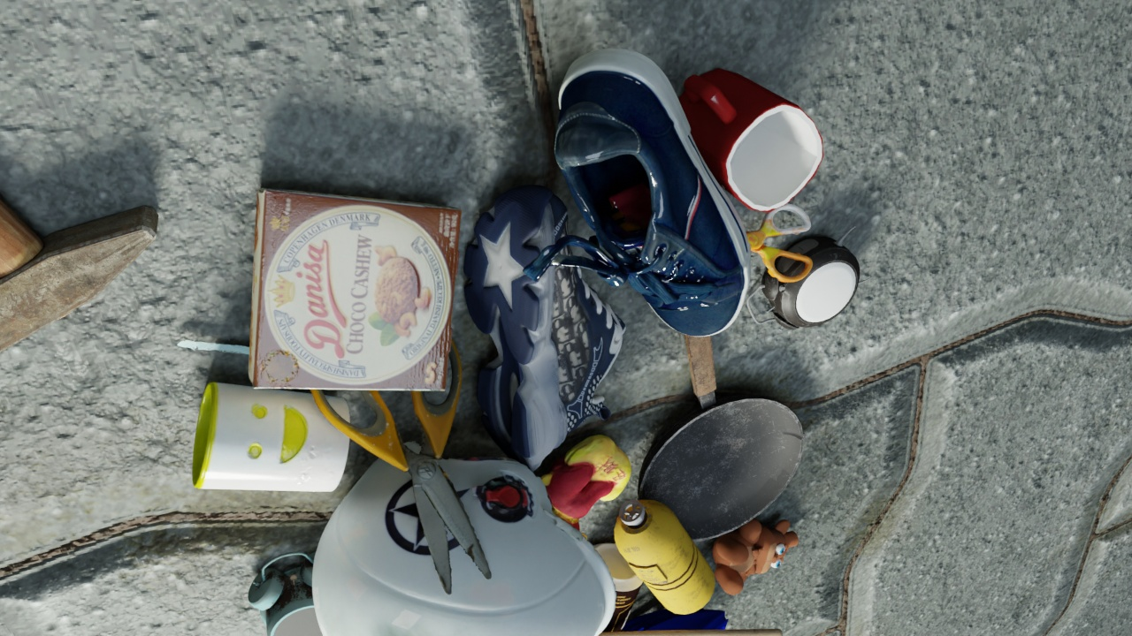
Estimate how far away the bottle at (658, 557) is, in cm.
86.2
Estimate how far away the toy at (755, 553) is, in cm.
99.9
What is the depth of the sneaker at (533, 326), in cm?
70.2
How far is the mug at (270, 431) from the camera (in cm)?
65.6
